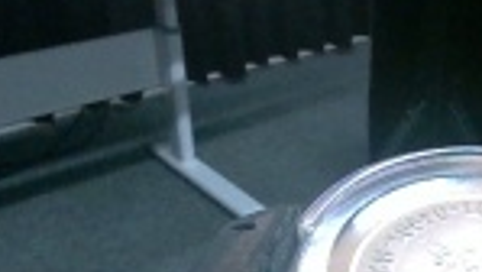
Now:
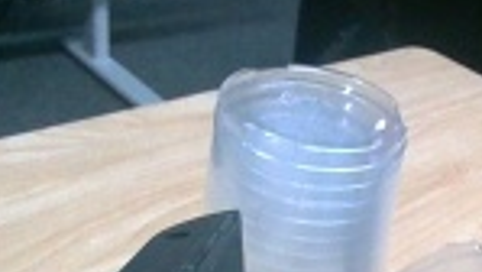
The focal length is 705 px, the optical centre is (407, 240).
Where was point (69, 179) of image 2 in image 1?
out of view
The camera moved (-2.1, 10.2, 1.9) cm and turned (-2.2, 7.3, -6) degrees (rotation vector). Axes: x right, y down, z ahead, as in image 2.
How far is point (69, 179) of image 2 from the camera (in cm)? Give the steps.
In image 1: out of view, so can't triangulate
Depth ~ 43.8 cm
